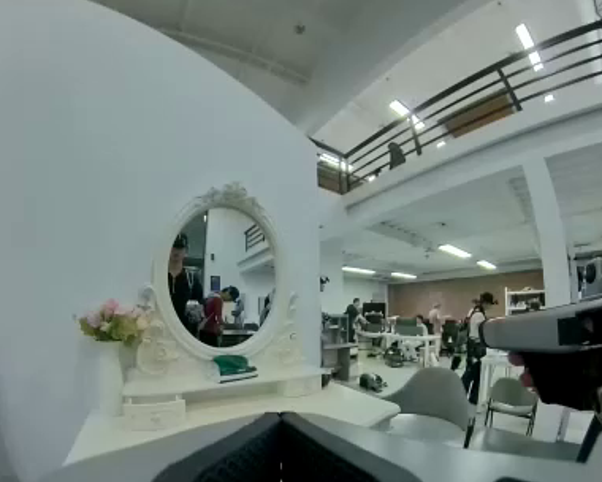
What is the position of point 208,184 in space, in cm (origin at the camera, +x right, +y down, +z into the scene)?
(-37.1, -24.0, 94.8)

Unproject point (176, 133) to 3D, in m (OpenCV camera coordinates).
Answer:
(-0.508, -0.474, 0.932)

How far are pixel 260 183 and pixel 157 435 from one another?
103.8 centimetres

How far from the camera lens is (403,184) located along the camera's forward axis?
3.223 m

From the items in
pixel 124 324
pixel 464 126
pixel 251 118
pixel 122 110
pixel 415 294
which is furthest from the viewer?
pixel 415 294

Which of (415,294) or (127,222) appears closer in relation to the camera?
(127,222)

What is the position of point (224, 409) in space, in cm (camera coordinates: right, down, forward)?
(-25.3, 55.5, 63.9)

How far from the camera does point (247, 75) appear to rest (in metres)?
4.079

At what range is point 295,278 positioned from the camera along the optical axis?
3.510 feet

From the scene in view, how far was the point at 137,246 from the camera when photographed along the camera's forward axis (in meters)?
0.731

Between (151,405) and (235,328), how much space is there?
1.425 feet

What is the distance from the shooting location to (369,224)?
384.9 cm

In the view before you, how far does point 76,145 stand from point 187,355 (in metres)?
0.918

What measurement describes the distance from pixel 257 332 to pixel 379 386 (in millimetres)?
3754

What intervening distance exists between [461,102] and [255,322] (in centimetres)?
381.0

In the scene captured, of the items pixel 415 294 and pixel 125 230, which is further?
pixel 415 294

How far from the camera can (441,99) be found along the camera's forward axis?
117.45 inches

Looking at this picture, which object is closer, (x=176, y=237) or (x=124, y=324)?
(x=124, y=324)

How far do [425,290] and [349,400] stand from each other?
5837 mm

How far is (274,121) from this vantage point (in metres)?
1.283

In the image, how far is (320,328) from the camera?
1.100 metres

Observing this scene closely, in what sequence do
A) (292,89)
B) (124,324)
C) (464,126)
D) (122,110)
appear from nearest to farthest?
(124,324)
(122,110)
(464,126)
(292,89)

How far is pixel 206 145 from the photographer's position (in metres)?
0.996
